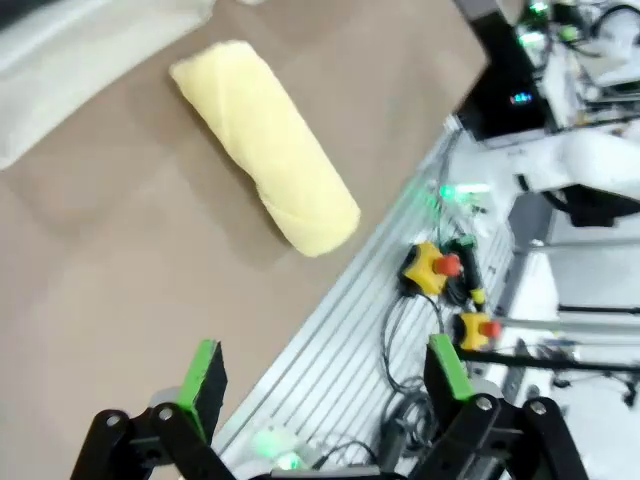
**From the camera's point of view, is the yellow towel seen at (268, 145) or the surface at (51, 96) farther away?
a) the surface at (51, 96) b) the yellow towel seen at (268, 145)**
b)

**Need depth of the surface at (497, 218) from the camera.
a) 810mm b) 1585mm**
a)

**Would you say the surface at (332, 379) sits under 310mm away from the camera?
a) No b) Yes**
a)

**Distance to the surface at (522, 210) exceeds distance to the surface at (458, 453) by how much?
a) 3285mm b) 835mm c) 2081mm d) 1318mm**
c)

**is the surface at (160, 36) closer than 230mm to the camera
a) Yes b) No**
b)

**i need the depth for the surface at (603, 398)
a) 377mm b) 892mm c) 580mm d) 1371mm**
d)

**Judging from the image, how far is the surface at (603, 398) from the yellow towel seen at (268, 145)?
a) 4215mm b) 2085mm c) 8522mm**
b)

